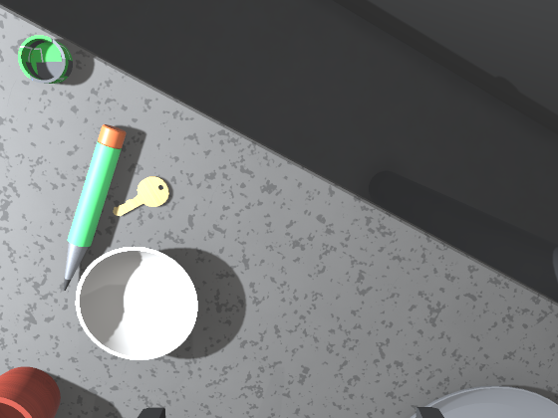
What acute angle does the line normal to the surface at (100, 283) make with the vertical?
51 degrees

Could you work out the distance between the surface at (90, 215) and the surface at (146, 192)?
4 cm

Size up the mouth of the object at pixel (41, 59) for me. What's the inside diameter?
3 cm

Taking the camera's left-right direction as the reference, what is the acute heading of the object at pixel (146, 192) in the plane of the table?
20 degrees

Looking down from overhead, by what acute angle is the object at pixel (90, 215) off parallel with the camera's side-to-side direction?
69 degrees

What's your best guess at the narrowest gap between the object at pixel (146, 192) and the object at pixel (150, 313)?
3 cm

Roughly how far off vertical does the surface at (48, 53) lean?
90 degrees

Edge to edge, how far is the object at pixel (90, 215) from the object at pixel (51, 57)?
4 cm

